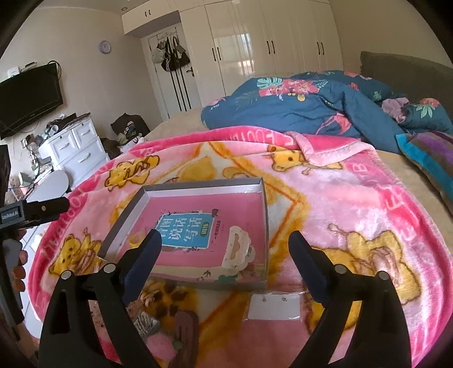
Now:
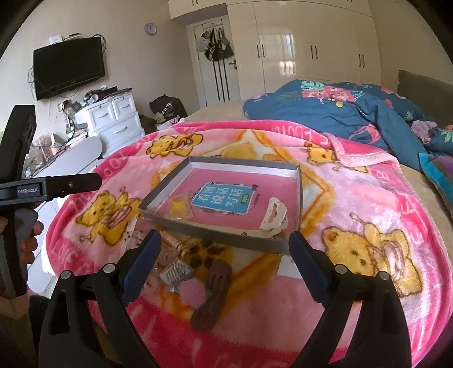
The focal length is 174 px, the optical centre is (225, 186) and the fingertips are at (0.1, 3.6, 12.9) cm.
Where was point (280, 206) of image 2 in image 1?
[243, 235]
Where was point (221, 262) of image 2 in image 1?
[184, 313]
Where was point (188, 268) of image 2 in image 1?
[154, 320]
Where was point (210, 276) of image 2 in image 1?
[176, 328]
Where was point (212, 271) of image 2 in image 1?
[177, 323]
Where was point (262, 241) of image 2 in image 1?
[227, 280]
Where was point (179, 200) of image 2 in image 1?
[137, 240]
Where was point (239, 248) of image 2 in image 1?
[203, 290]
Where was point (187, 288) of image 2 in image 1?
[154, 344]
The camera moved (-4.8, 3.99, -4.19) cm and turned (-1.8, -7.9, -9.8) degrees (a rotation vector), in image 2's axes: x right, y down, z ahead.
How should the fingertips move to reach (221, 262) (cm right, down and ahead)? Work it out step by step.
Same point in image 1: (184, 313)
Lens distortion: too large to triangulate
Depth ≈ 22.2 cm
Right of the camera ≈ -0.6 cm
Down from the camera ≈ 10.4 cm
Offset = (right, down, depth) − fingertips = (-0.6, 10.4, 22.2) − (0.1, 3.6, 12.9) = (-0.7, 6.8, 9.3) cm
Between the fingers? no
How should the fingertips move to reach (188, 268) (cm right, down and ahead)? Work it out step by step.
Same point in image 1: (154, 320)
Lens distortion: too large to triangulate
Depth ≈ 22.2 cm
Right of the camera ≈ -5.2 cm
Down from the camera ≈ 11.6 cm
Offset = (right, down, depth) − fingertips = (-5.2, 11.6, 22.2) − (0.1, 3.6, 12.9) = (-5.3, 8.0, 9.3) cm
Between the fingers? no
